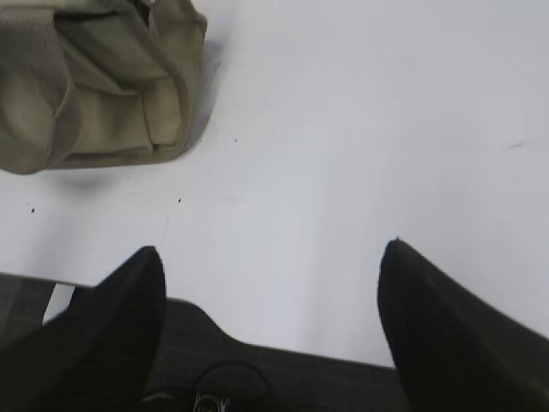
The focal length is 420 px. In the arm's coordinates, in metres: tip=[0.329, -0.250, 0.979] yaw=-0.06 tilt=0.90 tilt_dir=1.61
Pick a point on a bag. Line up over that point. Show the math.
Bag: pixel (95, 77)
Going straight down, the gripper lands at: (304, 353)
Gap right in the image ~ -0.149 m
Gap up in the image ~ 0.196 m
Image right, in the arm's axes = (cos(yaw), sin(yaw)) = (cos(-0.06), sin(-0.06)) = (0.998, -0.060)
Image up, in the arm's axes = (-sin(yaw), cos(yaw)) = (0.060, 0.998)
Move = gap right * image right + gap up * image up = -0.149 * (0.998, -0.060) + 0.196 * (0.060, 0.998) = (-0.137, 0.205) m
Goal = tip + move = (0.329, -0.250) + (-0.137, 0.205) = (0.192, -0.045) m
Distance to move = sqrt((-0.137)**2 + 0.205**2) = 0.247 m
Lined up before moving (within 0.02 m)? 0.247 >= 0.02, so no
